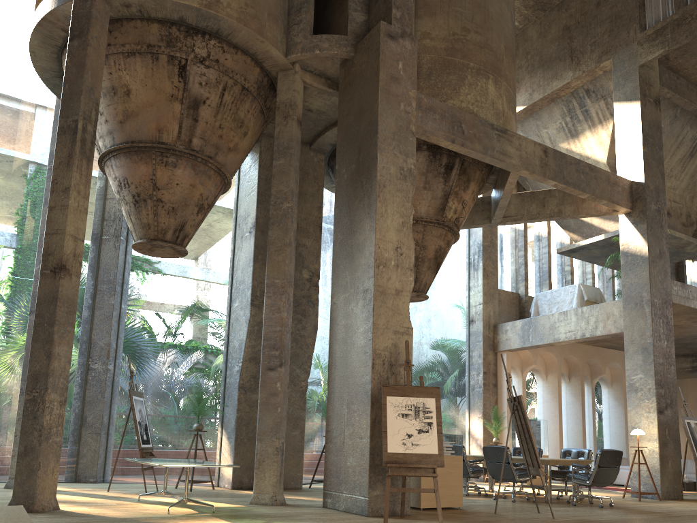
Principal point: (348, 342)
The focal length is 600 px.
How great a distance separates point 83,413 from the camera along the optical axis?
10751 millimetres

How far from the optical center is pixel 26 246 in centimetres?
4085

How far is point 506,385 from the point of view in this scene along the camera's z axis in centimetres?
1527

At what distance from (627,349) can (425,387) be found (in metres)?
6.74

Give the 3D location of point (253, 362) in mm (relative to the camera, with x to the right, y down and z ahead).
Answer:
(-1665, 354, 10488)

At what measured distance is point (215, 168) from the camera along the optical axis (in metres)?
8.98

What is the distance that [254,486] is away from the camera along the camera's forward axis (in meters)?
8.01

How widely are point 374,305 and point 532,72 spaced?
35.5 ft

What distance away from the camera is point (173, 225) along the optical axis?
8846mm

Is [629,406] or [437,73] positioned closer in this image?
[437,73]

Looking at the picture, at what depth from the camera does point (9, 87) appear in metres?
22.7

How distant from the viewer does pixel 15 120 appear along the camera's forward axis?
42418 millimetres

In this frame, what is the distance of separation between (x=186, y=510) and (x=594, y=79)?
13027 millimetres

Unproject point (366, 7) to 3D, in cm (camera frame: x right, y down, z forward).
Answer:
(26, -491, 877)

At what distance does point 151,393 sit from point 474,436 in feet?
103

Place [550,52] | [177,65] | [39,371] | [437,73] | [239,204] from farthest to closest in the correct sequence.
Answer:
[550,52]
[239,204]
[437,73]
[177,65]
[39,371]

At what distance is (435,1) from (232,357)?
717 centimetres

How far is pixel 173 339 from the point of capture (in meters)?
47.4

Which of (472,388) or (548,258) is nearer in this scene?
(472,388)

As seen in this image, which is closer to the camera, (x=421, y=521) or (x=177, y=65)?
(x=421, y=521)

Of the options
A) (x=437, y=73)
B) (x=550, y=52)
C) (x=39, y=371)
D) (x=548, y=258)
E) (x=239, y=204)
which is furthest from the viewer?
(x=548, y=258)

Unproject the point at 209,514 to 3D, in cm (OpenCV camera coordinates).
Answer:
(-156, 194, 675)

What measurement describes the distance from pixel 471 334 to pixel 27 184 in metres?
37.8
